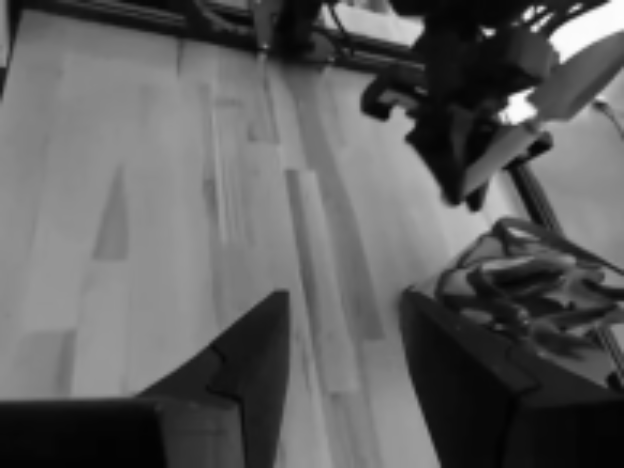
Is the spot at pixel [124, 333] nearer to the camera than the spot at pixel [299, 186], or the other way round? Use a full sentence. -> Between the spot at pixel [124, 333] and the spot at pixel [299, 186], the nearer to the camera turns out to be the spot at pixel [124, 333].
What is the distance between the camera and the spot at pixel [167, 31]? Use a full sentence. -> From the viewpoint of this photo, the spot at pixel [167, 31] is 59.3 cm away.
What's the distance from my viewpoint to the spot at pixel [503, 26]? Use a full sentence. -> The spot at pixel [503, 26] is at a depth of 35.6 cm.
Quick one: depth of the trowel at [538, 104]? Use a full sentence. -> Looking through the camera, the trowel at [538, 104] is about 33.8 cm away.
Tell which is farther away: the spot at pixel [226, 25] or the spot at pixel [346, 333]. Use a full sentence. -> When the spot at pixel [226, 25] and the spot at pixel [346, 333] are compared by camera distance, the farther is the spot at pixel [226, 25].
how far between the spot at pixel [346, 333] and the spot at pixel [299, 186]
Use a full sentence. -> From the spot at pixel [346, 333] to the spot at pixel [299, 186] it is 19.5 cm.
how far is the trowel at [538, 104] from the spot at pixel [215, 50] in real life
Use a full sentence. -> The distance separating the spot at pixel [215, 50] and the trowel at [538, 104] is roughly 45.7 cm.
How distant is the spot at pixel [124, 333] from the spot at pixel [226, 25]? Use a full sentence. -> The spot at pixel [226, 25] and the spot at pixel [124, 333] are 46.2 cm apart.
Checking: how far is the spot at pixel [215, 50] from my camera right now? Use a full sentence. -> Along the camera's viewing axis, the spot at pixel [215, 50] is 61.5 cm out.
